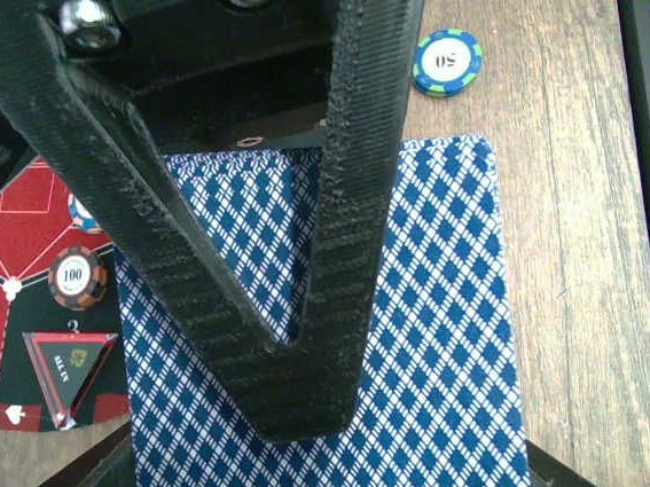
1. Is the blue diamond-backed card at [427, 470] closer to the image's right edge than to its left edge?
yes
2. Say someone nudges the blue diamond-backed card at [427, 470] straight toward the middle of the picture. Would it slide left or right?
left
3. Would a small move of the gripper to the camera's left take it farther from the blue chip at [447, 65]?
yes
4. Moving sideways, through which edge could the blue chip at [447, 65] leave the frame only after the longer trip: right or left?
left
